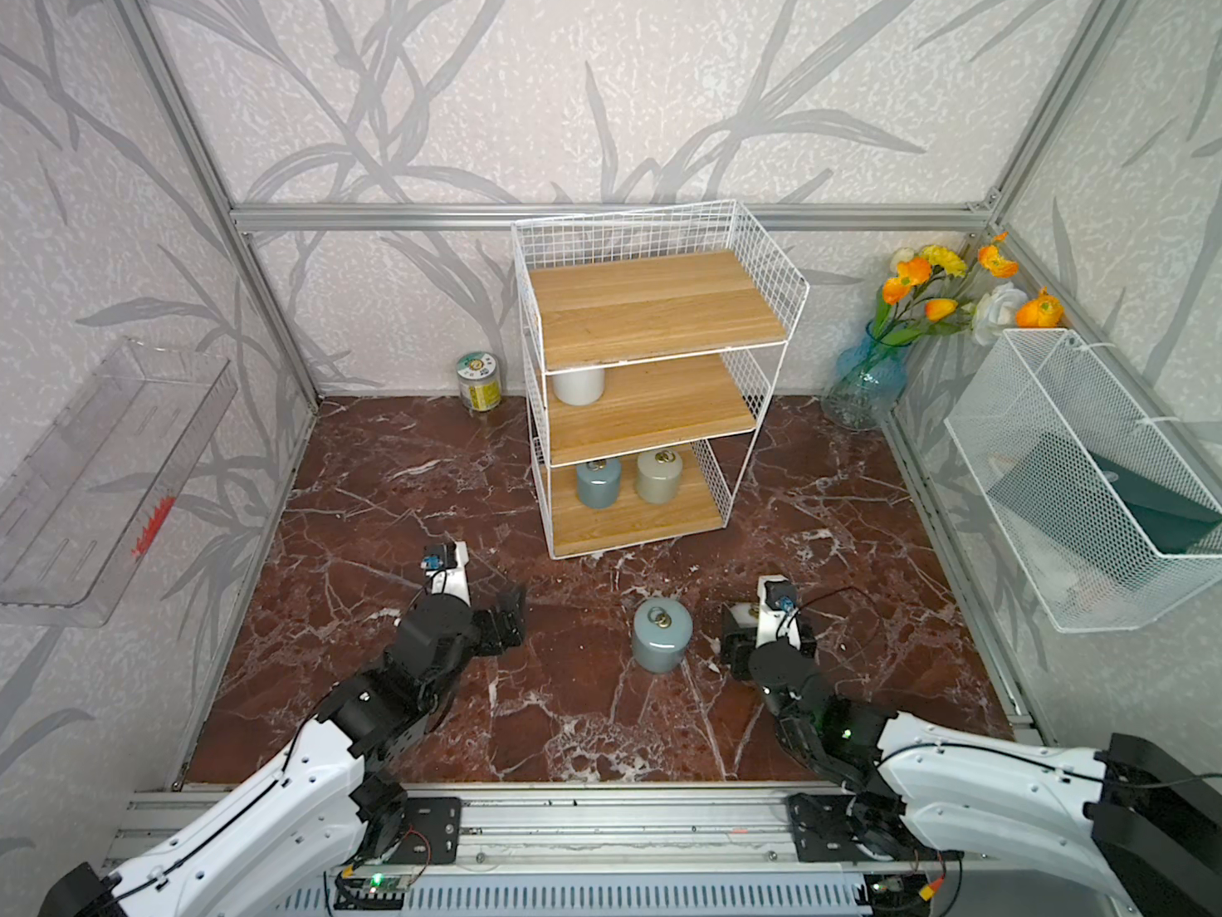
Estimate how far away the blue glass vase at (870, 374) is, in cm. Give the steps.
Physical span ≈ 21.7 cm
Edges: (843, 428), (897, 321)
Span in pixels = √((897 − 843)² + (428 − 321)²) = 120 px
Focal length ≈ 610 px
Depth = focal length × physical span ÷ span in pixels = 610 × 21.7 ÷ 120 = 110.3 cm
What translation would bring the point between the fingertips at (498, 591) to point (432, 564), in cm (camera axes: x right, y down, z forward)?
-5.9, -6.0, -12.3
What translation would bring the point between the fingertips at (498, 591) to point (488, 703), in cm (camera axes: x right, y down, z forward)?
-1.8, 16.4, 3.4
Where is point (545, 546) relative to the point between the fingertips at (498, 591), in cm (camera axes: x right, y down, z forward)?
5.4, -3.2, 18.1
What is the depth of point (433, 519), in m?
1.050
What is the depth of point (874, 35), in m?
0.799
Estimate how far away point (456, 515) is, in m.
1.056
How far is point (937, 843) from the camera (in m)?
0.613
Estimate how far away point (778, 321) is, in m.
0.741
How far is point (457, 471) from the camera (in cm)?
111.4
